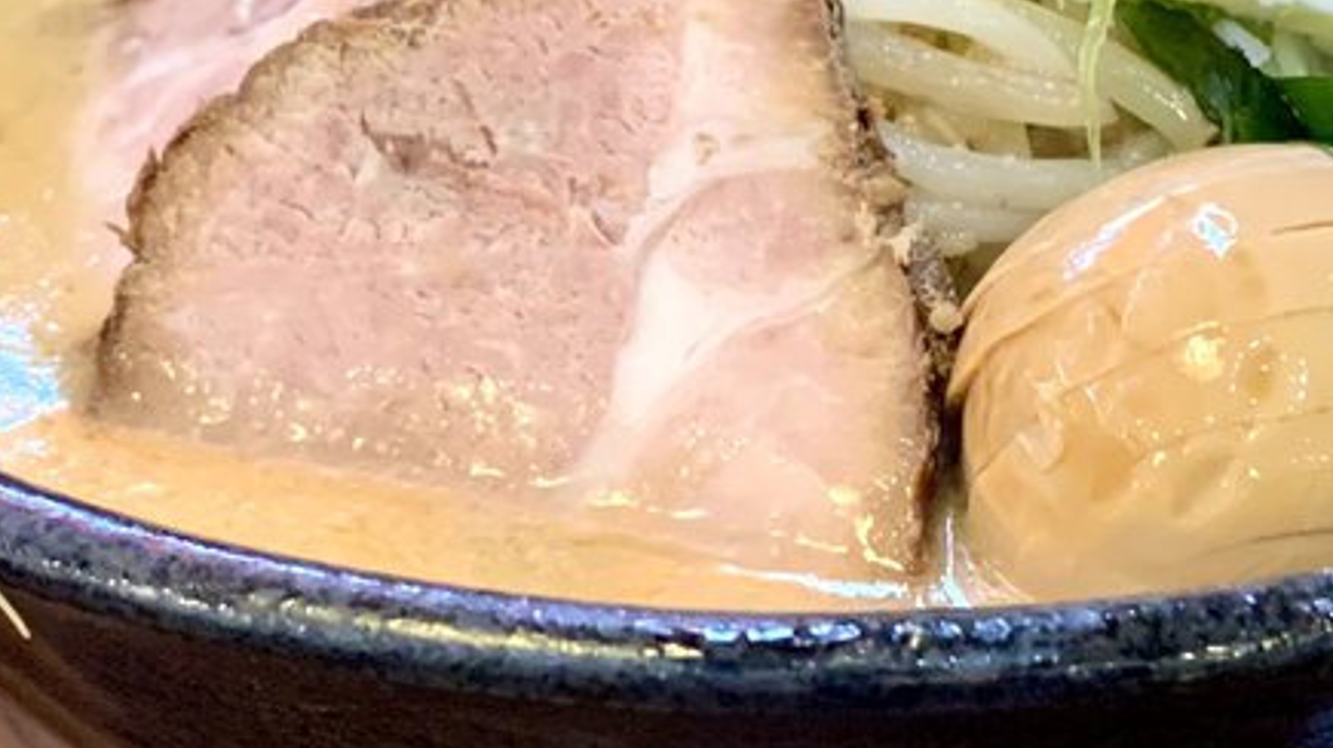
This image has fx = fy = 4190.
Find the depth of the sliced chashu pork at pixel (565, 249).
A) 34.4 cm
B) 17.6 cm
A)
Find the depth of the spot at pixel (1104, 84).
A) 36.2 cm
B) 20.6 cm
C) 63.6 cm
A)
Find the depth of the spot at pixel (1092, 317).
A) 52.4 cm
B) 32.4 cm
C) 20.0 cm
B)
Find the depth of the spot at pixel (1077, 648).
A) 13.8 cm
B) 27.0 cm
B)
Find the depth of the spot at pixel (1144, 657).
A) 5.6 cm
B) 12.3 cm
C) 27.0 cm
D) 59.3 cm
C)
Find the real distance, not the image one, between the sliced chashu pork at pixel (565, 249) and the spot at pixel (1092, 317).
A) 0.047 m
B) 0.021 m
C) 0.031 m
A)
